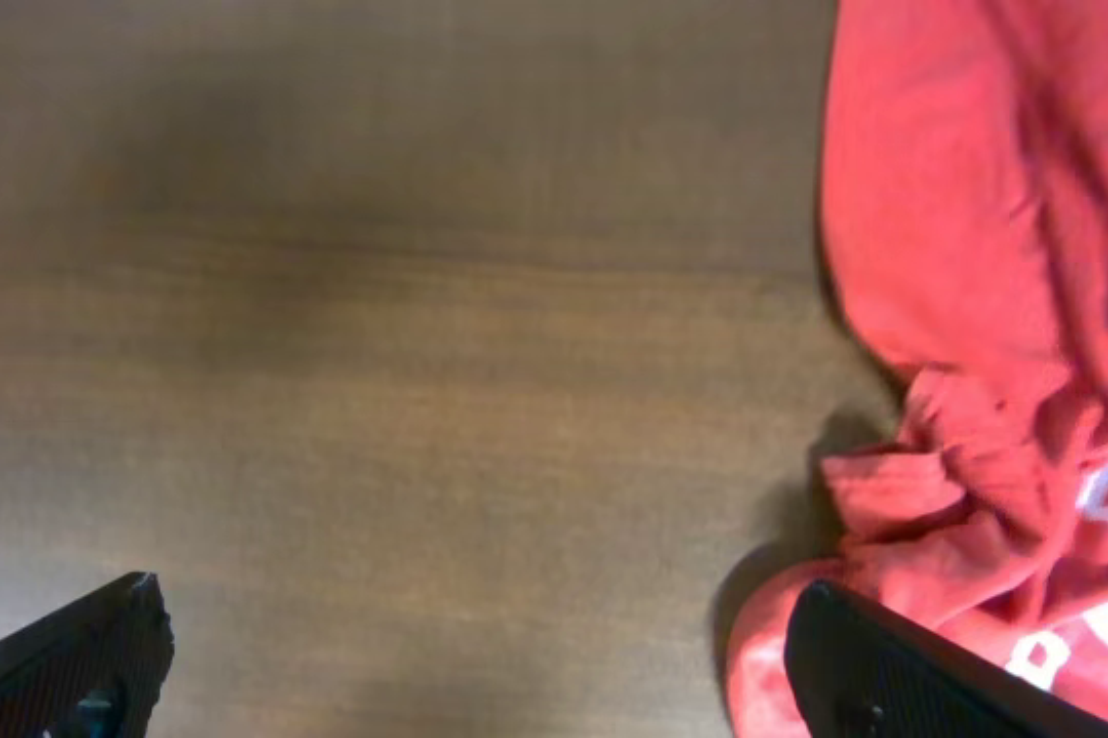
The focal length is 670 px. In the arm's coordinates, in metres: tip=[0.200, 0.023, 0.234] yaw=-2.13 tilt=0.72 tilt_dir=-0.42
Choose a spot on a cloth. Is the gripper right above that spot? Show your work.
Cloth: pixel (983, 165)
Spot straight below the gripper: (539, 573)
Offset right in the picture ≈ 0.241 m
Offset up in the picture ≈ 0.212 m
Picture right, in the arm's axes = (cos(yaw), sin(yaw)) = (cos(-2.13), sin(-2.13)) = (-0.531, -0.848)
Picture up, in the arm's axes = (-sin(yaw), cos(yaw)) = (0.848, -0.531)
Move = offset right × picture right + offset up × picture up = 0.241 × (-0.531, -0.848) + 0.212 × (0.848, -0.531) = (0.052, -0.317) m
Target = tip + move = (0.200, 0.023) + (0.052, -0.317) = (0.252, -0.294) m
Distance to move = √(0.052² + (-0.317)²) = 0.321 m
Lined up (within 0.02 m)? 0.321 ≥ 0.02, so no
